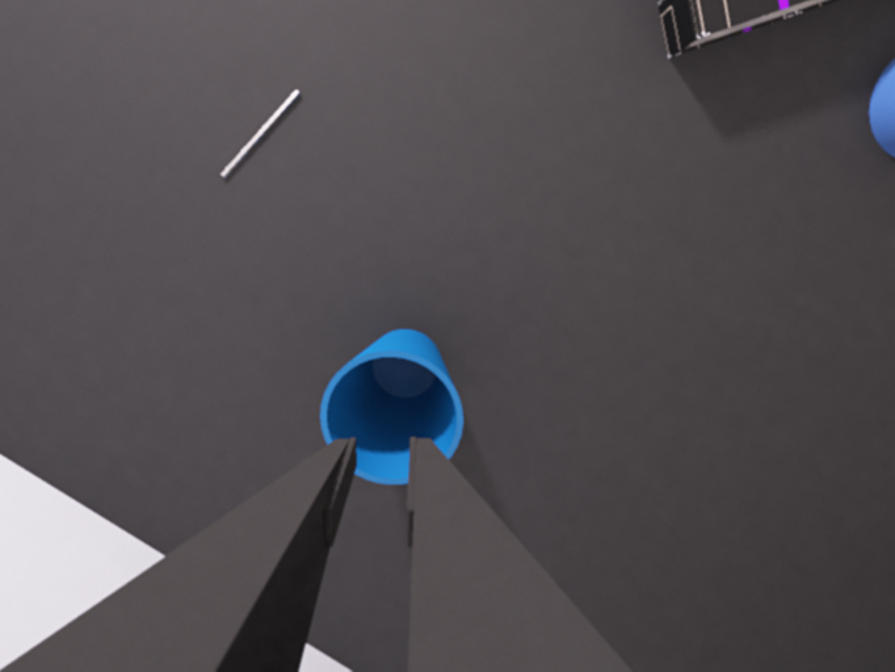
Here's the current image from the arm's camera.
What's the forward offset of the point at column 820, row 339 from the fingertips along the tool axis?
6.8 inches more.

Closer to the jaws, the driver bit or is it the cup?
The cup.

Is the point at column 878, row 641 at a distance of less than 9 inches from the tips of the gripper fingers? Return a boolean.
False

Is the arm lined up on the point at column 259, row 429, give or take 2 inches? Return a boolean.
False

what is distance of the point at column 259, row 429 to the camera
Approximately 12.8 inches.

